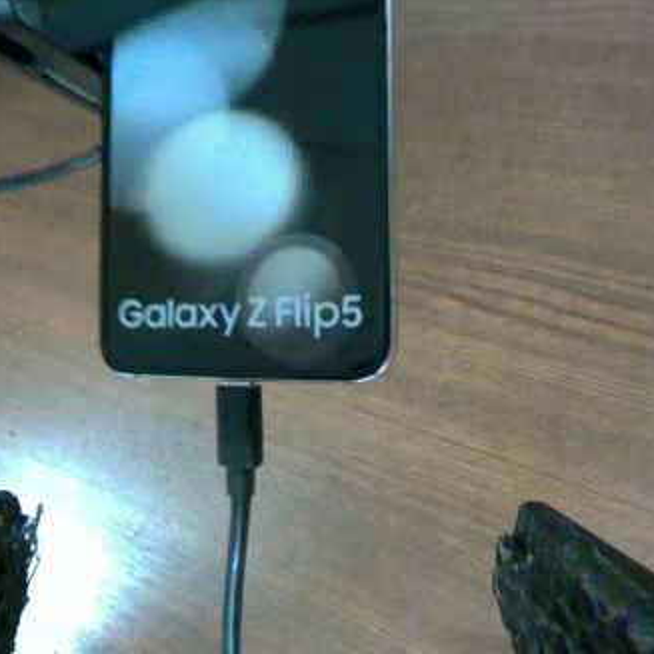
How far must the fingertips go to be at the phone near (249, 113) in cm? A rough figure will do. roughly 9 centimetres
